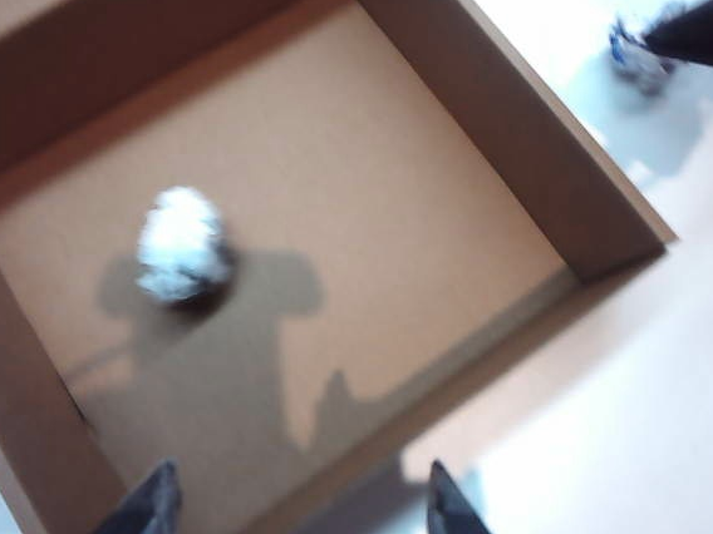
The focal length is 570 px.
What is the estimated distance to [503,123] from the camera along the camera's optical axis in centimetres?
22.0

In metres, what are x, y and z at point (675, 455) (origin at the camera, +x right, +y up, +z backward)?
(0.126, -0.075, -0.227)

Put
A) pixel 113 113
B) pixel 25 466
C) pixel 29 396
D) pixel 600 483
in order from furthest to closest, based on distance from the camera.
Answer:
pixel 113 113 > pixel 600 483 > pixel 29 396 > pixel 25 466

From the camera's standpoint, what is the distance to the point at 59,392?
216 mm

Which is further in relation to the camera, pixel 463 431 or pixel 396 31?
pixel 396 31

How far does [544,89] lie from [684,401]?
0.139 meters

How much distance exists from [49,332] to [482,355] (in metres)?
0.174

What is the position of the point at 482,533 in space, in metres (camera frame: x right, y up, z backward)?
(0.018, -0.037, -0.081)

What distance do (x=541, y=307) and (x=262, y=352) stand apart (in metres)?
0.116

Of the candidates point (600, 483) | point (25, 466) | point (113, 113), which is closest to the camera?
point (25, 466)

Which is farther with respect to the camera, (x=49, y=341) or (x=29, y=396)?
(x=49, y=341)

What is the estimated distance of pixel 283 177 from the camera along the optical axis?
24.5cm

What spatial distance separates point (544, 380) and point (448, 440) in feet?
0.150

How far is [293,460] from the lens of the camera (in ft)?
0.729

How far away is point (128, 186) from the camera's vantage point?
0.795ft

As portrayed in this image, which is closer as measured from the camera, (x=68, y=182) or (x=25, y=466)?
(x=25, y=466)

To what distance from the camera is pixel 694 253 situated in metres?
0.244

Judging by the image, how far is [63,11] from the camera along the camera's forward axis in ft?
0.663

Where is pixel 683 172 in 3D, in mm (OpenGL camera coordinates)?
(144, 42, -251)

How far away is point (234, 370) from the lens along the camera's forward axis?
0.748 ft

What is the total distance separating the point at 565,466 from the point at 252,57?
21.8 centimetres

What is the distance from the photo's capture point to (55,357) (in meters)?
0.227

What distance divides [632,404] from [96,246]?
8.95 inches
